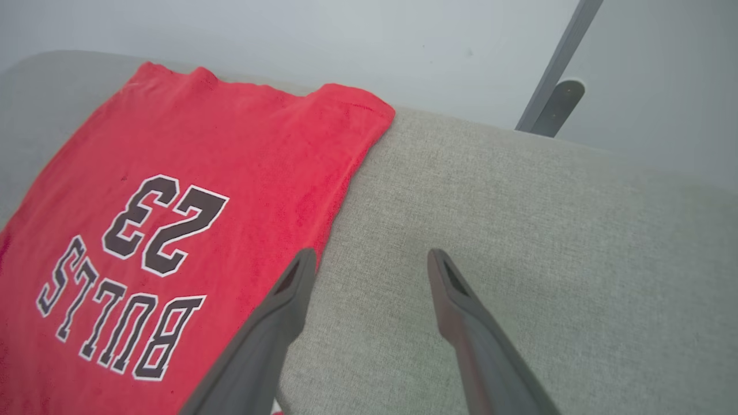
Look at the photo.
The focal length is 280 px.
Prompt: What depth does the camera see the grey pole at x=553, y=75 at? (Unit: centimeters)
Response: 36.8 cm

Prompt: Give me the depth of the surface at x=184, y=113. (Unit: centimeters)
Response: 29.9 cm

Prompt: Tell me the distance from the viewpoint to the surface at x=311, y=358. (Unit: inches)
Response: 7.6 in

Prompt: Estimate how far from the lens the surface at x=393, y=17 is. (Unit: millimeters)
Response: 354 mm

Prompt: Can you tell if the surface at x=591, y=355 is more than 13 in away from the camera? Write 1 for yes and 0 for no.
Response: 0

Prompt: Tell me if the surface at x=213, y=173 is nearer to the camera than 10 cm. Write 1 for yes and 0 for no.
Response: 0

